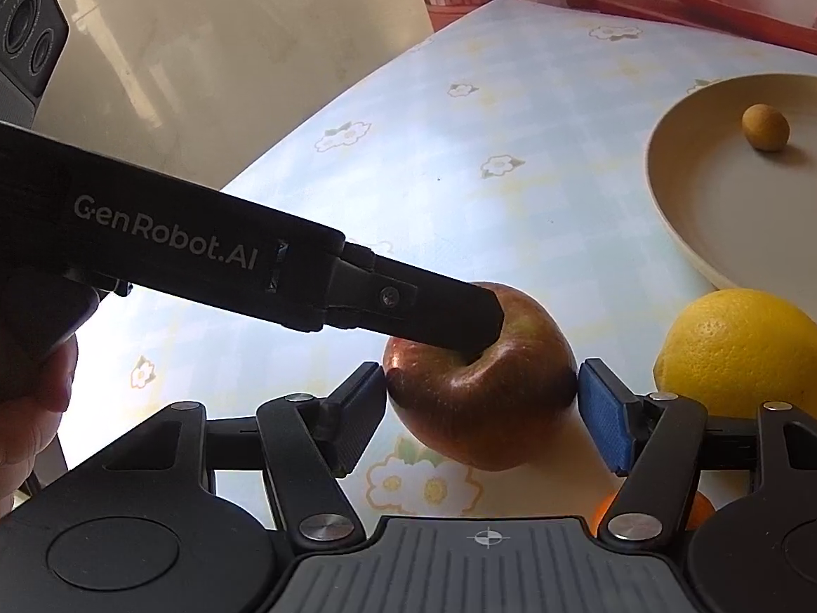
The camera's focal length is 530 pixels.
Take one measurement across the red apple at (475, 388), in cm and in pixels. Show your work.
Actual span ≈ 4.7 cm
Endpoints: (410, 430), (562, 335)
Apparent span = √((562 − 410)² + (430 − 335)²) = 179 px
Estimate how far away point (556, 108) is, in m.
0.351
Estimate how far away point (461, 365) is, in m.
0.126
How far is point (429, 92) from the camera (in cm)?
41.4
